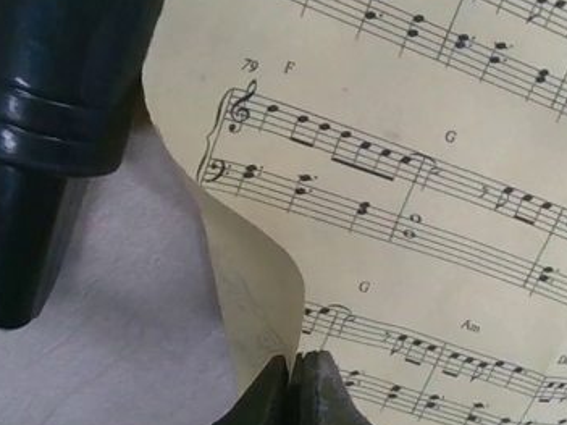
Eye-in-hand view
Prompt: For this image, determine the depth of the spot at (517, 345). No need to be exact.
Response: ~0.17 meters

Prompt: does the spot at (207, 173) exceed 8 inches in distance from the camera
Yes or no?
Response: no

